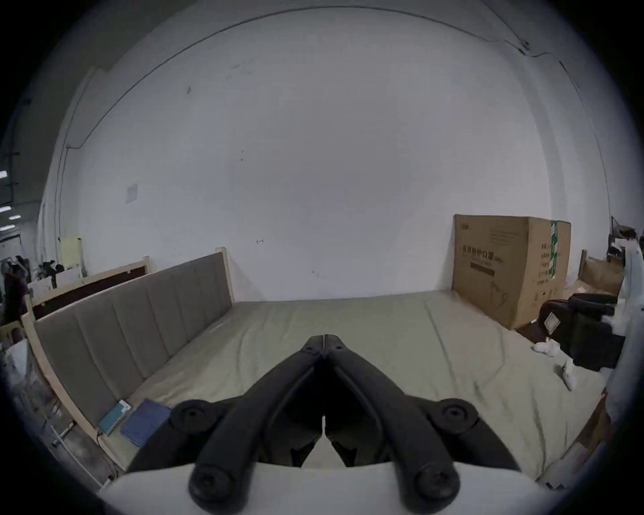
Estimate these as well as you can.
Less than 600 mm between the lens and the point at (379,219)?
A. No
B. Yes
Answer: A
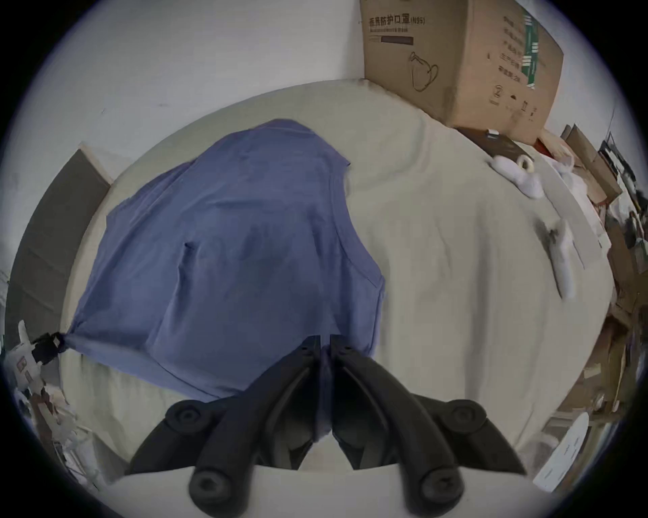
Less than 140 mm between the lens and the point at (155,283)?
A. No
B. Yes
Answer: A
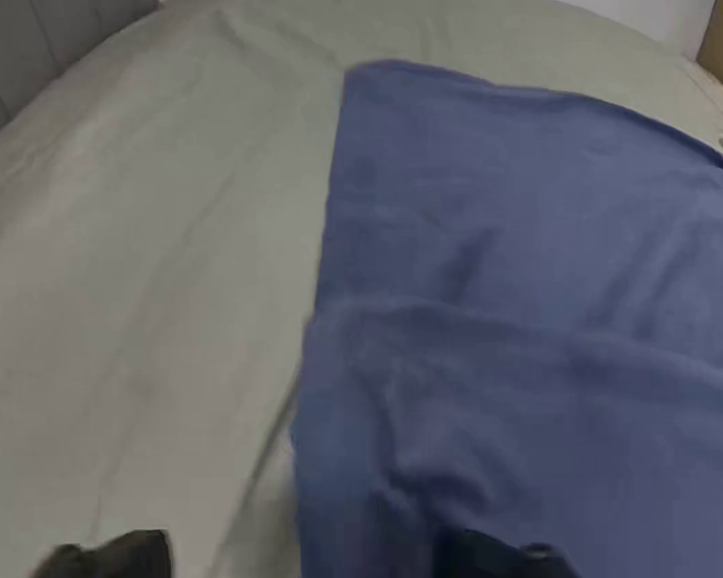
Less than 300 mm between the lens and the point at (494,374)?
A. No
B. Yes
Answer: B
